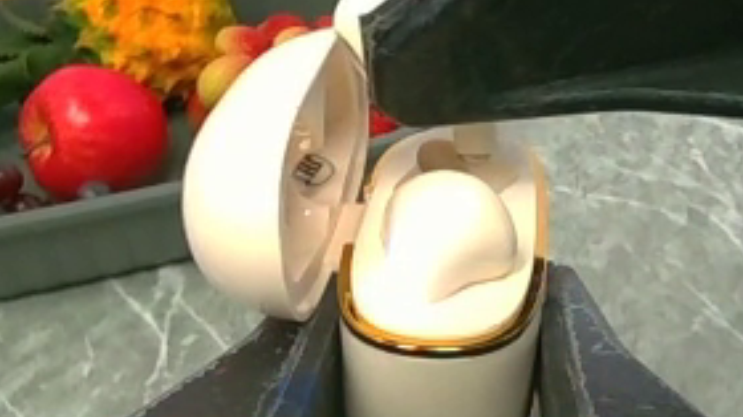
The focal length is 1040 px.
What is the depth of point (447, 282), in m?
0.11
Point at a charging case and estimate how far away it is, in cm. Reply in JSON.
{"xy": [433, 245], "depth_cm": 11.0}
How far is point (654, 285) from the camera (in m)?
0.59
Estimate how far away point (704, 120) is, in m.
0.74
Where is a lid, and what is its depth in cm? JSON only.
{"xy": [274, 168], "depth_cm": 10.2}
